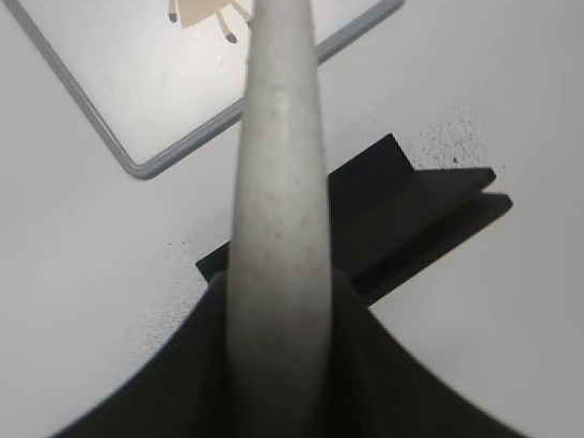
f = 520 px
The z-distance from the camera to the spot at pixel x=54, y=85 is 33cm.
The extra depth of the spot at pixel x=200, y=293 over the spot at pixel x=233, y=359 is 26cm.
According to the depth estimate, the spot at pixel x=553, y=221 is 36cm from the camera.
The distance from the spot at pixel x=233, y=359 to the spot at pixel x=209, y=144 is 27cm.
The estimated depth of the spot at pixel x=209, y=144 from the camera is 34cm.
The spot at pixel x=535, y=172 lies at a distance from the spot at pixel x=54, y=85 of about 32cm.
